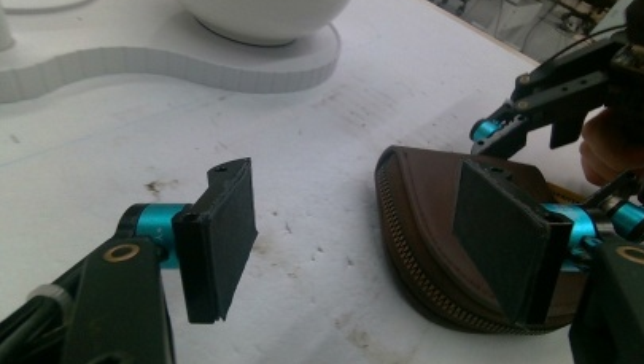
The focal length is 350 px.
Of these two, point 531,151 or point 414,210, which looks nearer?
point 414,210

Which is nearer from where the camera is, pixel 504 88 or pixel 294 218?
pixel 294 218

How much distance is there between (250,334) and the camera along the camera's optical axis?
11.7 cm

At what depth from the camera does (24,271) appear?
10.9 cm

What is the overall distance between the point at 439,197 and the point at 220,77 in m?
0.141

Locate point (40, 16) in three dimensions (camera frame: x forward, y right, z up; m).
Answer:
(0.181, -0.148, 0.087)

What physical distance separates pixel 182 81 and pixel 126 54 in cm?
3.0

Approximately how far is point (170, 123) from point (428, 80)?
231 mm

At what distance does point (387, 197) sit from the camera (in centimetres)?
15.8

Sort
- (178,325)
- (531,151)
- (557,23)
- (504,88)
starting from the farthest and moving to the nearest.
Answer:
1. (557,23)
2. (504,88)
3. (531,151)
4. (178,325)

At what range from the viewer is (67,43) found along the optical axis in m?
0.171

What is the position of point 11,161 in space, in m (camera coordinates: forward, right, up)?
(0.133, -0.120, 0.008)

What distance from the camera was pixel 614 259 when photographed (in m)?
0.061

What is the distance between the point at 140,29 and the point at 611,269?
0.235 meters

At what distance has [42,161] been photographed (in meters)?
0.137

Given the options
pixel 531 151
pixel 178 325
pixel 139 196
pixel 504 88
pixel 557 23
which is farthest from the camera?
pixel 557 23

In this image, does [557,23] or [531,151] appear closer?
[531,151]

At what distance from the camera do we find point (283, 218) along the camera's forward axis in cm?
15.4

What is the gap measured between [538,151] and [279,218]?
0.779 feet

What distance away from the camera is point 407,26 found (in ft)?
1.337

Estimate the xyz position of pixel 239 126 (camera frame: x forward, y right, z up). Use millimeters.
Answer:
(189, -45, 30)

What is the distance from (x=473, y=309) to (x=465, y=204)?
0.167 ft

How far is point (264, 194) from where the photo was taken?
161 mm
